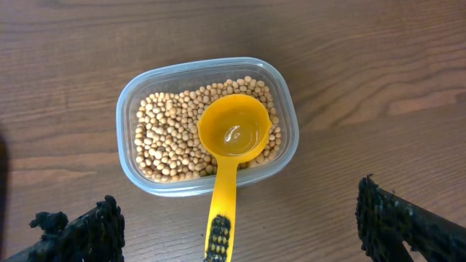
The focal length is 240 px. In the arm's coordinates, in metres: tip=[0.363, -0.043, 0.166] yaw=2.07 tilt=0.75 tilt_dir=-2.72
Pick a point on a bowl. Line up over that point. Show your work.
Bowl: pixel (175, 78)
Spot straight below the gripper: (221, 212)
Gap right in the picture ≈ -0.047 m
Gap up in the picture ≈ 0.122 m
Picture right, in the arm's axes = (cos(yaw), sin(yaw)) = (cos(2.07), sin(2.07)) = (-0.479, 0.878)
Picture up, in the arm's axes = (-sin(yaw), cos(yaw)) = (-0.878, -0.479)
Move = gap right × picture right + gap up × picture up = -0.047 × (-0.479, 0.878) + 0.122 × (-0.878, -0.479) = (-0.085, -0.100) m
Target = tip + move = (0.363, -0.043) + (-0.085, -0.100) = (0.278, -0.143) m
Distance to move = √((-0.085)² + (-0.100)²) = 0.131 m
Lined up to begin with (within 0.02 m)? 0.131 ≥ 0.02, so no
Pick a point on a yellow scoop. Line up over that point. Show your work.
Yellow scoop: pixel (234, 124)
Spot straight below the gripper: (221, 212)
Gap right in the picture ≈ 0.011 m
Gap up in the picture ≈ 0.083 m
Picture right, in the arm's axes = (cos(yaw), sin(yaw)) = (cos(2.07), sin(2.07)) = (-0.479, 0.878)
Picture up, in the arm's axes = (-sin(yaw), cos(yaw)) = (-0.878, -0.479)
Move = gap right × picture right + gap up × picture up = 0.011 × (-0.479, 0.878) + 0.083 × (-0.878, -0.479) = (-0.078, -0.030) m
Target = tip + move = (0.363, -0.043) + (-0.078, -0.030) = (0.285, -0.073) m
Distance to move = √((-0.078)² + (-0.030)²) = 0.084 m
Lined up to begin with (within 0.02 m)? 0.084 ≥ 0.02, so no
